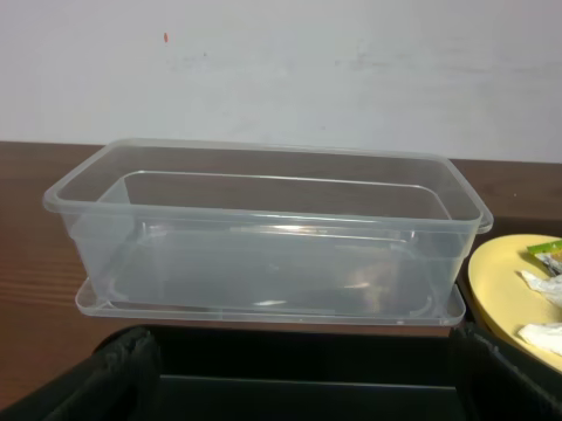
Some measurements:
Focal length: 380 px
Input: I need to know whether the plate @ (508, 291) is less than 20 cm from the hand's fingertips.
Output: No.
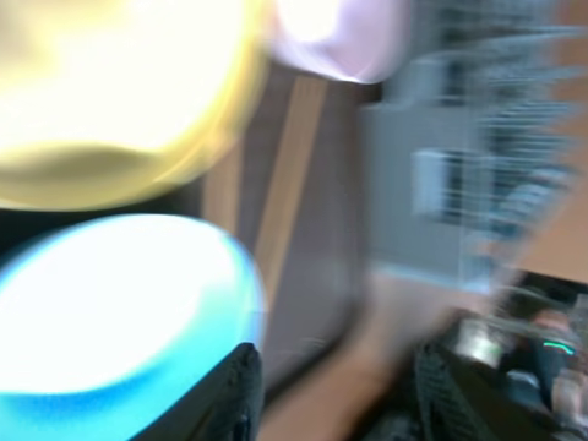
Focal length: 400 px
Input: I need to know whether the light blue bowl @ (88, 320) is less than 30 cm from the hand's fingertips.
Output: Yes.
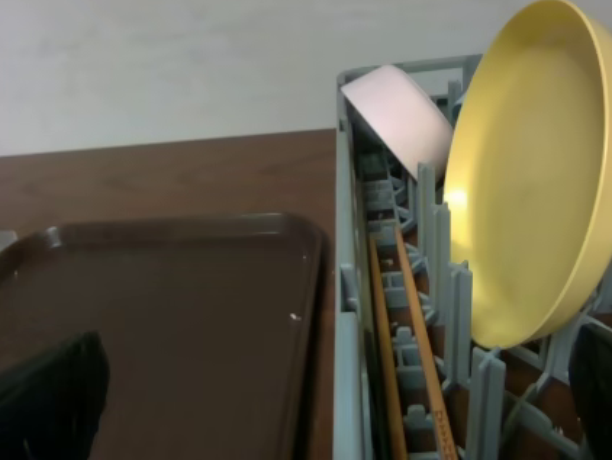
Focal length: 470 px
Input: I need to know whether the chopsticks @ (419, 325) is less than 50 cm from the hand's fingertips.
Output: Yes.
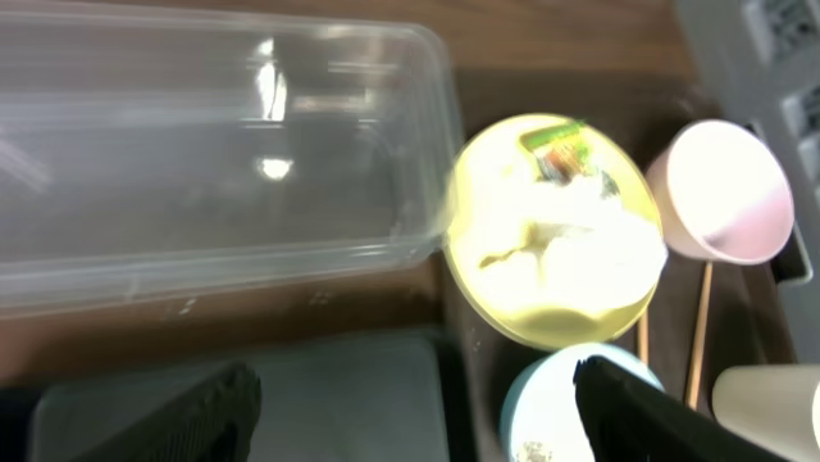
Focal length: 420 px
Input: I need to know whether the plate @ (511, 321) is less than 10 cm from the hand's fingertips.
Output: No.
